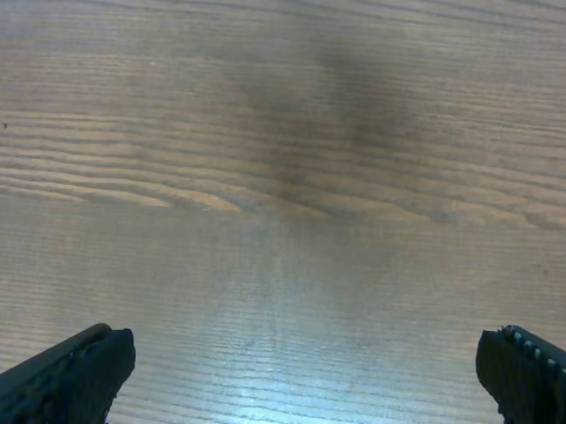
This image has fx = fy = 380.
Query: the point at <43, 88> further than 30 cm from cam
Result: yes
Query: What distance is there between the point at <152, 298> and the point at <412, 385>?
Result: approx. 21.9 cm
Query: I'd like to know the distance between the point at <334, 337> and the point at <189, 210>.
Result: approx. 16.1 cm
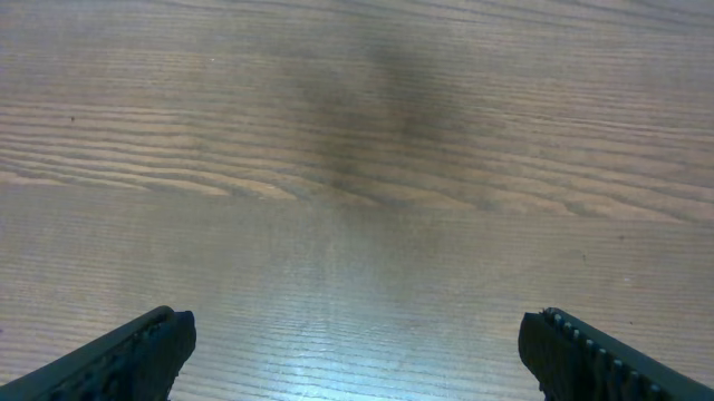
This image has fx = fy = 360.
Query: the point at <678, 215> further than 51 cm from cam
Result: no
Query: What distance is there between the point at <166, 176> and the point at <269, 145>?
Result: approx. 9.8 cm
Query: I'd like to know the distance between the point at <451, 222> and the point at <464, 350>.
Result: approx. 10.8 cm
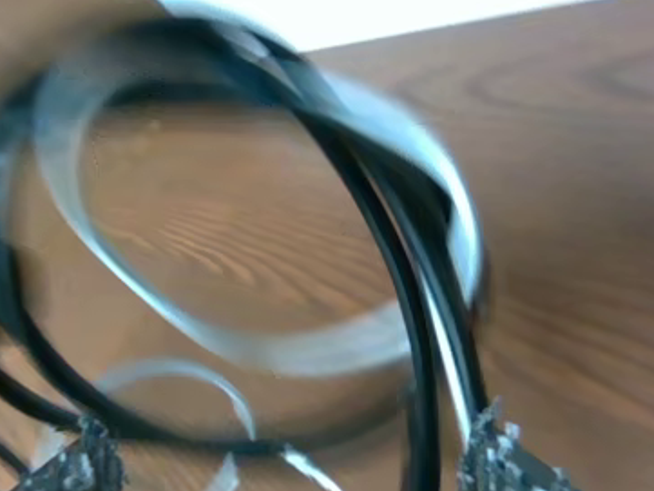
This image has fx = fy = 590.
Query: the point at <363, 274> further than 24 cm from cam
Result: yes
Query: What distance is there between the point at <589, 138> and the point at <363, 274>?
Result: approx. 18.4 cm
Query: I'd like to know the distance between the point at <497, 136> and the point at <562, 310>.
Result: approx. 17.9 cm
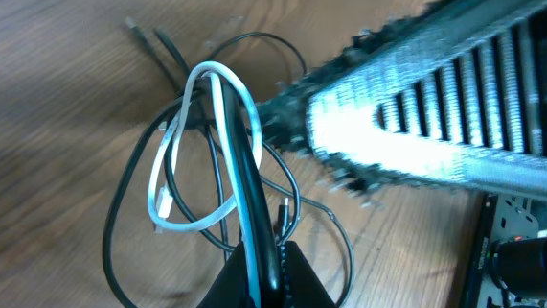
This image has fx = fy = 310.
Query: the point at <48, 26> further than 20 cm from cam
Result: yes
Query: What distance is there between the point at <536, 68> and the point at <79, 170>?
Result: approx. 32.8 cm
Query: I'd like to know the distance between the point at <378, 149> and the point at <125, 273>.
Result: approx. 27.3 cm
